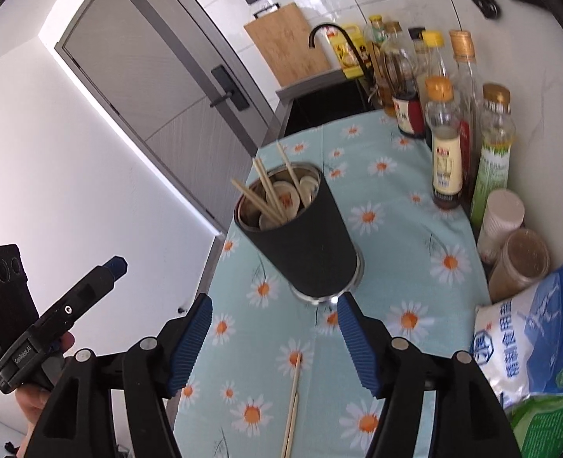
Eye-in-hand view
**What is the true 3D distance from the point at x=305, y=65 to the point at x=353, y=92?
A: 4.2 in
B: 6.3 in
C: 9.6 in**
C

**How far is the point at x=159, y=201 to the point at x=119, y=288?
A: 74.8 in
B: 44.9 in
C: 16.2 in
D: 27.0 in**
D

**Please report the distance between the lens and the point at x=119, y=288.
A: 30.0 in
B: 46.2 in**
B

